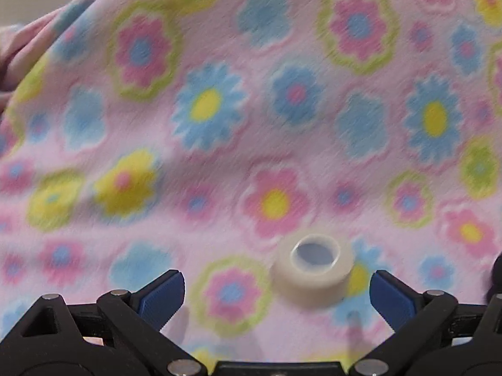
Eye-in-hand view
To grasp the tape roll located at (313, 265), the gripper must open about 4.4 cm.
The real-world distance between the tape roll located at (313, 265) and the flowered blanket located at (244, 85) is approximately 14.2 cm.
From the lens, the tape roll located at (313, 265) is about 17.9 cm away.
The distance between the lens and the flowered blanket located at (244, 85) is 22.9 cm.
